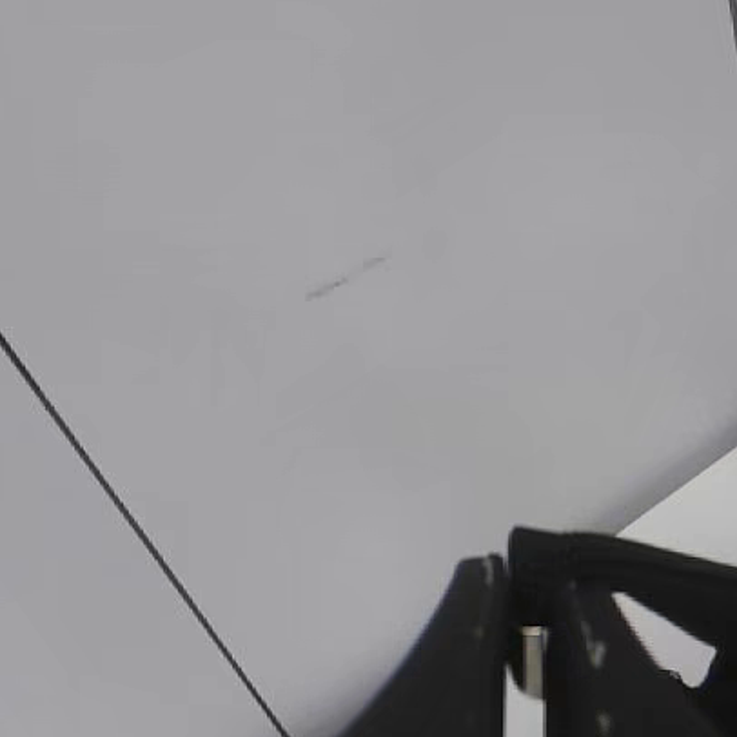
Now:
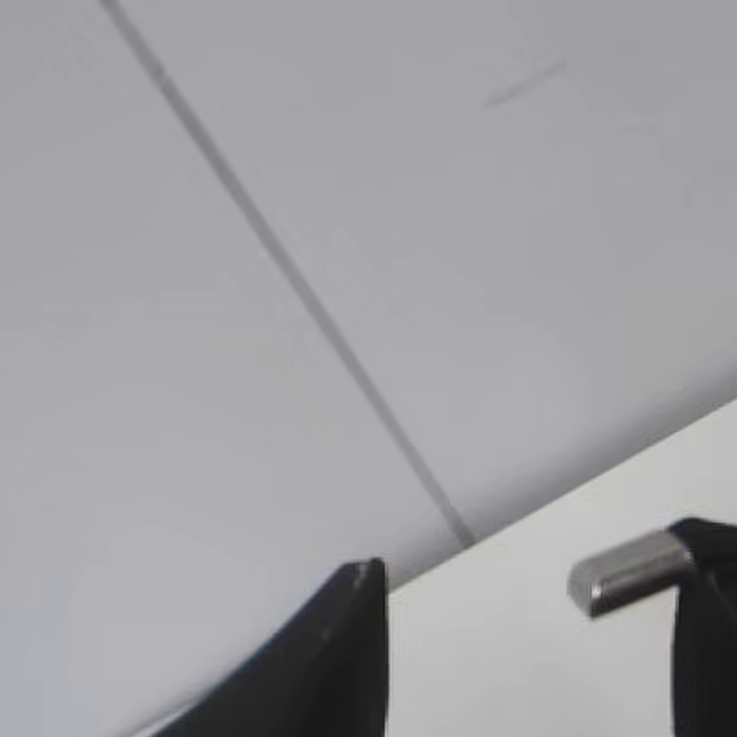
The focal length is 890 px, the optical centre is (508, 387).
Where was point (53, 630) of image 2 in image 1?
out of view
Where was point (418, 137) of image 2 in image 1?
[218, 380]
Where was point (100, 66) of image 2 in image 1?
out of view
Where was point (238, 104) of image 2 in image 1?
[27, 362]
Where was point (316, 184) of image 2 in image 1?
[111, 432]
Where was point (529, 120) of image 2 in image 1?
[328, 359]
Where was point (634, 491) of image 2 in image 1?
hidden
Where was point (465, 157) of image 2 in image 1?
[267, 396]
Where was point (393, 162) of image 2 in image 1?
[192, 406]
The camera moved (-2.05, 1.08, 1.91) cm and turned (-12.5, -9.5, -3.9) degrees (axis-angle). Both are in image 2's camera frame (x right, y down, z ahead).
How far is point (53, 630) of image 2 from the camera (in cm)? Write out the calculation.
In image 1: out of view, so can't triangulate
Depth by eye ~ 46.0 cm
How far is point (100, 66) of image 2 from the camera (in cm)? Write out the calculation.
In image 1: out of view, so can't triangulate
Depth by eye ~ 33.6 cm
